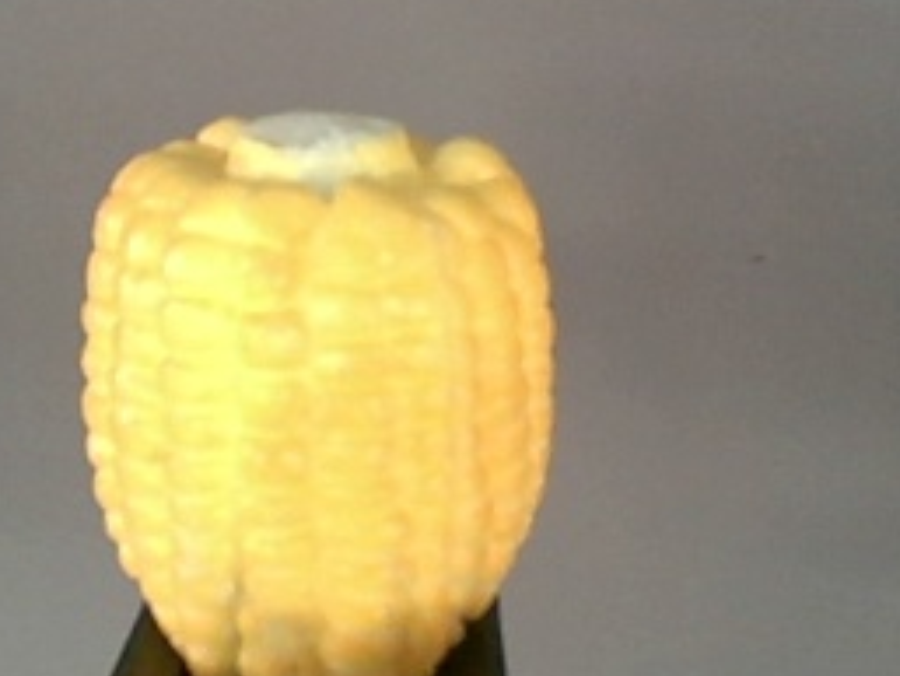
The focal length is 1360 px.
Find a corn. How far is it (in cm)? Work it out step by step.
Location: (320, 292)
Edges: (124, 562), (509, 562)
Apparent size = 509 − 124 = 385 px
True size ≈ 3.9 cm
Depth = focal length × true size / apparent size = 1360 × 3.9 / 385 = 13.8 cm
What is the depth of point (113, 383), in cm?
13.3
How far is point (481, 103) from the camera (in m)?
0.442
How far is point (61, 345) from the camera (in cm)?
47.8
